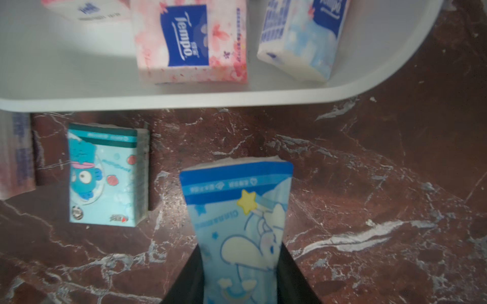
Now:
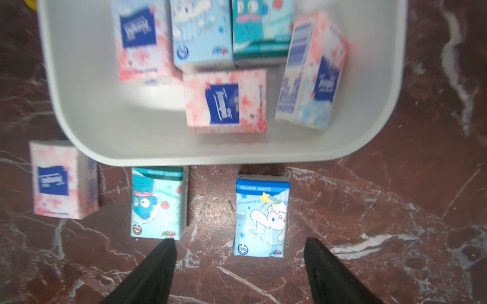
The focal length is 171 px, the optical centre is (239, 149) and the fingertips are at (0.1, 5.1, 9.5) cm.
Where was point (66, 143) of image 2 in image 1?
out of view
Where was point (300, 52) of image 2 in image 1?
out of view
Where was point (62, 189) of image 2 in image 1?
out of view
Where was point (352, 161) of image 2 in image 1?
[358, 128]
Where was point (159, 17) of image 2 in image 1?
out of view
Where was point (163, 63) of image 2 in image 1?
out of view
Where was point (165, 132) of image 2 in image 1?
[115, 85]
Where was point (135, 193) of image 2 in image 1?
[73, 164]
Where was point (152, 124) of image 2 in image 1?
[98, 76]
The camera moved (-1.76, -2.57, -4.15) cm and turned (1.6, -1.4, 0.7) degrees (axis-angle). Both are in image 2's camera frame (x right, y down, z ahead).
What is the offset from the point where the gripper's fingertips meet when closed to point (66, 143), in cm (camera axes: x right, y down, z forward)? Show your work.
In image 1: out of view, so can't triangulate
Depth: about 18.2 cm
Right of the camera = (x - centre x) * depth / focal length = (66 - 239) * 18.2 / 171 = -18.4 cm
Down from the camera = (y - centre y) * depth / focal length = (143 - 149) * 18.2 / 171 = -0.6 cm
Offset = (right, down, depth) - fingertips = (-18.4, -0.6, 18.2) - (0.1, 5.1, 9.5) = (-18.5, -5.7, 8.7) cm
Between the fingers? no
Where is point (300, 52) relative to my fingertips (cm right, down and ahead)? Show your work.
In image 1: out of view, so can't triangulate
Depth: about 12.9 cm
Right of the camera: about 4.6 cm
Down from the camera: about -6.8 cm
Offset = (right, down, depth) - fingertips = (4.6, -6.8, 12.9) - (0.1, 5.1, 9.5) = (4.5, -11.9, 3.4) cm
Between the fingers? no
